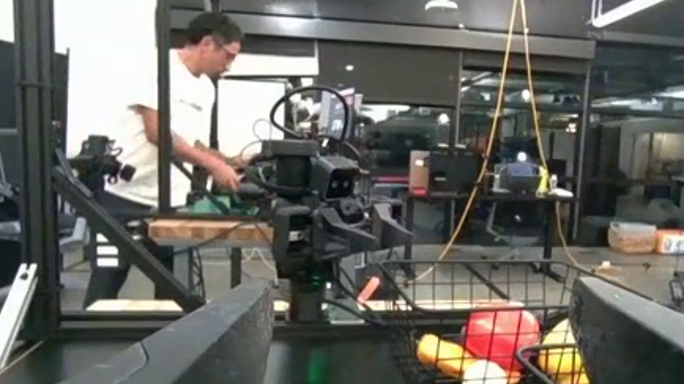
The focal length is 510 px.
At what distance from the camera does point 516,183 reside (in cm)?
449.5

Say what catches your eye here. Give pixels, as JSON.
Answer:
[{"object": "person", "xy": [185, 88]}]

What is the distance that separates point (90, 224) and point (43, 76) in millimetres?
200

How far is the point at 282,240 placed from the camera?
58.0cm

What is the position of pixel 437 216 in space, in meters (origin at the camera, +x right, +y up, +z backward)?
(0.871, -0.222, -4.613)

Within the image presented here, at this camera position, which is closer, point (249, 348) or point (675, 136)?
point (249, 348)

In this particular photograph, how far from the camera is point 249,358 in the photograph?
0.09 meters

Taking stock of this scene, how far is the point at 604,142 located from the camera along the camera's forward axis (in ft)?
16.28

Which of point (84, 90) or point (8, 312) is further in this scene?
point (84, 90)

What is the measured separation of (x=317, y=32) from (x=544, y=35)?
2125 mm

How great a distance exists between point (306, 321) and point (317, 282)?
0.06 m

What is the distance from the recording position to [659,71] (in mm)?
4886

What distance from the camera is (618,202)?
5004mm

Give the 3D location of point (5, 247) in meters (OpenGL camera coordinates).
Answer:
(-2.270, -0.385, -3.660)

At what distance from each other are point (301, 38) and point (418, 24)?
1.05 meters

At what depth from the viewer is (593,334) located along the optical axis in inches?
3.68

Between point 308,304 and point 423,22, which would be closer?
point 308,304

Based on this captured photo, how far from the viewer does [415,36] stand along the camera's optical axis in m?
4.67
